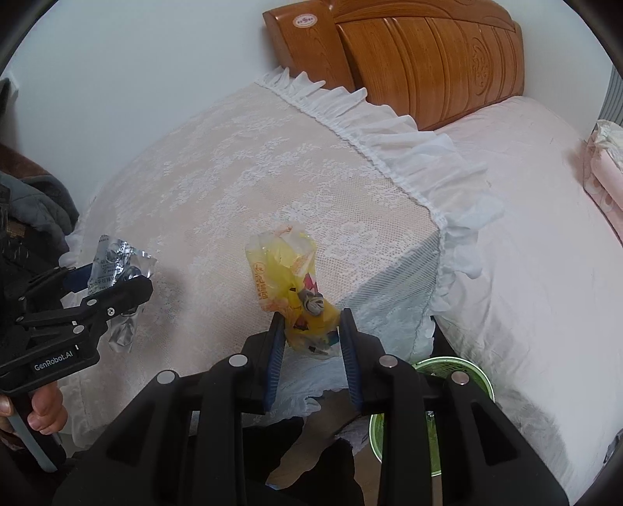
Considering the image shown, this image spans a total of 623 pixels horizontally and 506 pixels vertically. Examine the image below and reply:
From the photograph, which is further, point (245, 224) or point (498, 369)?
point (498, 369)

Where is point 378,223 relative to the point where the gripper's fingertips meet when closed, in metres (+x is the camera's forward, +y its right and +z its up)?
(0.091, 0.063, 0.068)

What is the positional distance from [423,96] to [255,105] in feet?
1.673

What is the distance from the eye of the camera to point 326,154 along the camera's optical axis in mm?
283

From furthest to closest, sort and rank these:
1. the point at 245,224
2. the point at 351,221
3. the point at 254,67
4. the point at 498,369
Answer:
the point at 254,67, the point at 498,369, the point at 245,224, the point at 351,221

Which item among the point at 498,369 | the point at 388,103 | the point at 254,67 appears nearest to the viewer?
the point at 498,369

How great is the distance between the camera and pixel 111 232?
352 mm

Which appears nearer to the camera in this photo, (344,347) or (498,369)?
(344,347)

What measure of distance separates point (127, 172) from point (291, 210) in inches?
19.86

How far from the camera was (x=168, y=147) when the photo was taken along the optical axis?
433 mm

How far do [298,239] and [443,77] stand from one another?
2.659 ft

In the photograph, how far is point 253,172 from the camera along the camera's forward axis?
11.89 inches

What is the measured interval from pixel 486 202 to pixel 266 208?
0.244 metres

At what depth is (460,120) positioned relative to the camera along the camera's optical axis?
699 millimetres

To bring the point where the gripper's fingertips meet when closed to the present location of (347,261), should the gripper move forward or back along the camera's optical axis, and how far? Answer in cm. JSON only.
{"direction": "forward", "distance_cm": 8.1}

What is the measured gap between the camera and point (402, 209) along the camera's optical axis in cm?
22.1

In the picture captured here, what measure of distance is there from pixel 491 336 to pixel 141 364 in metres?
0.642

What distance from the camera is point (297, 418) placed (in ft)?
2.445

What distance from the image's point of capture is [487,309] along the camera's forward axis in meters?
0.426

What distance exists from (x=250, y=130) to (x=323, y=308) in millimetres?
370

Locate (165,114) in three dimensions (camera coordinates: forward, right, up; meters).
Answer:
(0.445, -0.364, 0.357)

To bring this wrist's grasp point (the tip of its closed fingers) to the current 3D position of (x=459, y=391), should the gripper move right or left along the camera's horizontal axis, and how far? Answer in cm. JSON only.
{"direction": "right", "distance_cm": 4.7}

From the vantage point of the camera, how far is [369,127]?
0.273 m

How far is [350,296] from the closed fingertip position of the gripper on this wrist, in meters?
0.077

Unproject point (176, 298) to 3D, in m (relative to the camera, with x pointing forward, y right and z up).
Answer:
(0.238, -0.151, -0.047)

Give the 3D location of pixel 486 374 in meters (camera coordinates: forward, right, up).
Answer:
(0.401, 0.412, -0.276)

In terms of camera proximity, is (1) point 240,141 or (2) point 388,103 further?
(2) point 388,103
